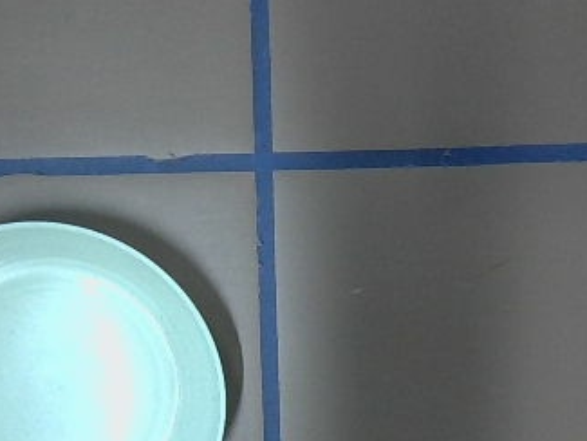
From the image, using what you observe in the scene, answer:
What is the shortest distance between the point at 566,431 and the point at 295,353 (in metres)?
0.164

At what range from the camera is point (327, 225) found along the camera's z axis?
1.531ft

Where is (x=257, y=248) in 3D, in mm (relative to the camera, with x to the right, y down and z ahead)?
(-20, 16, 470)

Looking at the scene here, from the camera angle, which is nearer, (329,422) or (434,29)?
(434,29)

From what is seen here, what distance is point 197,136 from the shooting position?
0.463 meters

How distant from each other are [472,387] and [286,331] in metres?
0.111

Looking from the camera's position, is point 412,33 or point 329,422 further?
point 329,422

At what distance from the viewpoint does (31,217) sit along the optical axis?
471mm

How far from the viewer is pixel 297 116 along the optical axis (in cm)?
46.0

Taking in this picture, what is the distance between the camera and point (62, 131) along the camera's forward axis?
46.5 centimetres

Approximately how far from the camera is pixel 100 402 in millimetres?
479

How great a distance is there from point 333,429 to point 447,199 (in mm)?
147

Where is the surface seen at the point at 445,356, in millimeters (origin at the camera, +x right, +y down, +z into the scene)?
(86, 78, 474)

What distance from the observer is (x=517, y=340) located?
1.547 feet

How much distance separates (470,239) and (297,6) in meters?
0.156

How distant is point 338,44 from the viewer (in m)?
0.454

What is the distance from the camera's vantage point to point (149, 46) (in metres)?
0.458

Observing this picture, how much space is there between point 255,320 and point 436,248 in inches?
4.29

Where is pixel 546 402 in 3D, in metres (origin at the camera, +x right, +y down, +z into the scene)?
(0.145, 0.104, 0.476)

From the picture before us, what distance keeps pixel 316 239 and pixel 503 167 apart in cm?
10.9
